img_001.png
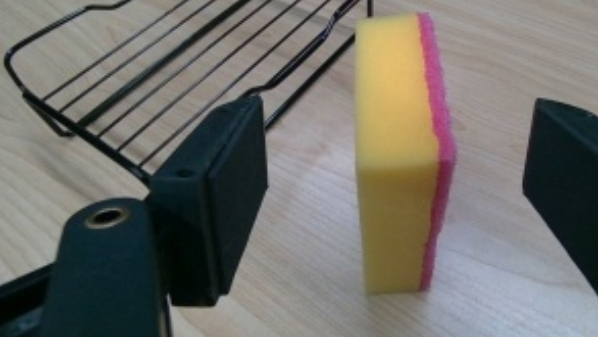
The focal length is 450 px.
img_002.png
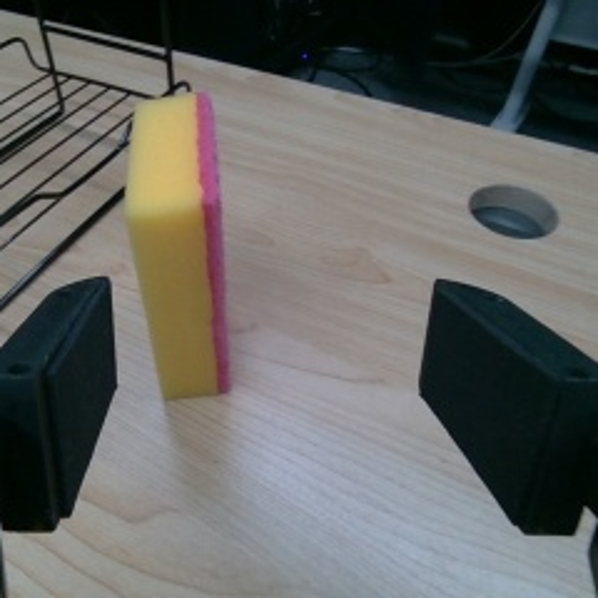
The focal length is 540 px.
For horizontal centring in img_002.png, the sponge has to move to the right.
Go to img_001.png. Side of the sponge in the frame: right.
